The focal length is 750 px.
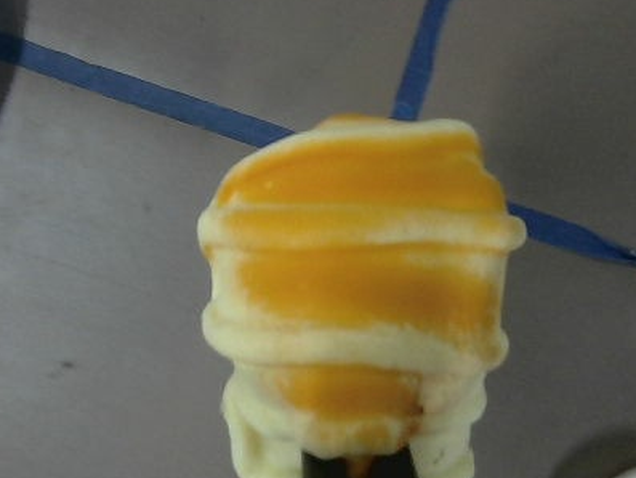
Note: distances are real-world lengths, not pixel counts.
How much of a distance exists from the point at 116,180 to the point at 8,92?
0.053m

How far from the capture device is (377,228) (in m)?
0.142

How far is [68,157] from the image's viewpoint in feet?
0.914

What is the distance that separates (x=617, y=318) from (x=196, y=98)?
171 mm

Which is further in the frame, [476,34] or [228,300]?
[476,34]

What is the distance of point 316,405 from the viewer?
14.1 centimetres

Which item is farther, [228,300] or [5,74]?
[5,74]

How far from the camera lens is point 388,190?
14.6 centimetres

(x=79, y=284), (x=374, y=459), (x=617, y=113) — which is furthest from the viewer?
(x=79, y=284)

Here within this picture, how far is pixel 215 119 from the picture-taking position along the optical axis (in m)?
0.272

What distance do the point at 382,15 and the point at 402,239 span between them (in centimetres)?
14.4

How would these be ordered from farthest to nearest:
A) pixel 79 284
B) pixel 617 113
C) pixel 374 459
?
pixel 79 284 > pixel 617 113 > pixel 374 459

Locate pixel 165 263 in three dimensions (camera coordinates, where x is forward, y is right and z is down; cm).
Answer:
(28.1, -5.8, 0.9)

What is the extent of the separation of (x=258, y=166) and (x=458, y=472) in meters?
0.077

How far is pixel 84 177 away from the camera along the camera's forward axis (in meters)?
0.279

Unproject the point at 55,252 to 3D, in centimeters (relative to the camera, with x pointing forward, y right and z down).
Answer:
(28.4, -10.1, 0.5)

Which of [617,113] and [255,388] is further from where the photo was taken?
[617,113]

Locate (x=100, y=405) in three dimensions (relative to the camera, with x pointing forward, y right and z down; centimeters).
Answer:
(29.0, -8.5, 6.4)

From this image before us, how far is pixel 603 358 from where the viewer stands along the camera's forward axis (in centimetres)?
27.1

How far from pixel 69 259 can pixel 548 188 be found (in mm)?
179

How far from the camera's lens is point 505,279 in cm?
27.1

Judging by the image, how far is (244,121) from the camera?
0.889 feet

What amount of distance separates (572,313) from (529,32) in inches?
3.95
